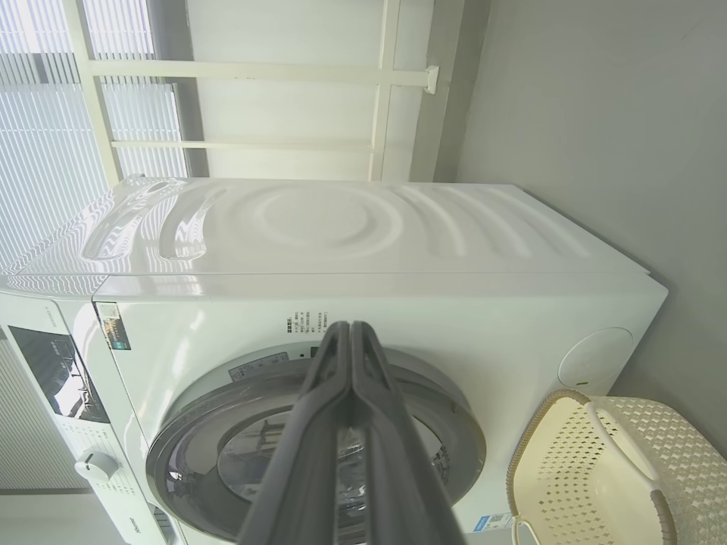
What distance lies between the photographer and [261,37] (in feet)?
3.66

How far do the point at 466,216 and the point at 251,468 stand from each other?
54.7cm

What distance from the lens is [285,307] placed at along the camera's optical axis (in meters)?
0.41

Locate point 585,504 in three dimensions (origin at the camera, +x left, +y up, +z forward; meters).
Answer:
(-0.370, -0.387, 0.601)

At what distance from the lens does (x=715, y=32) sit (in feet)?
1.50

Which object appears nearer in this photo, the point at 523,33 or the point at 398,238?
the point at 398,238

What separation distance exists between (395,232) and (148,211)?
0.39 meters

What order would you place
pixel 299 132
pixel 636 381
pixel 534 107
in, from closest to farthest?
1. pixel 636 381
2. pixel 534 107
3. pixel 299 132

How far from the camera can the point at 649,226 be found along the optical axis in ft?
1.79

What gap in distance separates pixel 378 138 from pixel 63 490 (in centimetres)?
254.0

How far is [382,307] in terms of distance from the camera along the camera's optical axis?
1.395 ft

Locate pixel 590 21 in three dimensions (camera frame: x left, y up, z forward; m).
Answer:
(-0.380, 0.422, 0.663)

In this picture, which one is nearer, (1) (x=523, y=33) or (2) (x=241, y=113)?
(1) (x=523, y=33)

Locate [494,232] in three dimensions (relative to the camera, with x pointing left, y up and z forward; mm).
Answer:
(-204, 63, 609)

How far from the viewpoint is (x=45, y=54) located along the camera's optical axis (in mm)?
1053

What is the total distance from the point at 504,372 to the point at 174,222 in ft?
1.71

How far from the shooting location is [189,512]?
0.51m

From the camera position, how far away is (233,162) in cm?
128.1

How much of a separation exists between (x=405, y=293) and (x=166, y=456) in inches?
14.36

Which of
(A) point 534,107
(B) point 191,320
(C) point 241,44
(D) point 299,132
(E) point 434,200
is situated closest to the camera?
(B) point 191,320

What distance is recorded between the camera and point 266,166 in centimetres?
130.2

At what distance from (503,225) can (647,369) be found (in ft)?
0.97

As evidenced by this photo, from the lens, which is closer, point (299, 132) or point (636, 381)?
point (636, 381)
